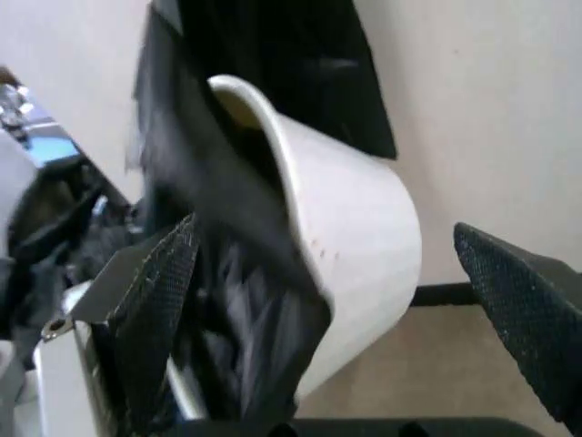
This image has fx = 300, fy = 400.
Please determine how far apart the point at [426, 261] and the point at [95, 187] are.
A. 2235 mm B. 1038 mm
Answer:
B
Depth-wise, the point at [95, 187] or the point at [353, 126]: which comes first?
A. the point at [95, 187] B. the point at [353, 126]
Answer:
B
Please report the distance between the lens and the point at [319, 100].
A. 244 mm B. 404 mm
Answer:
B
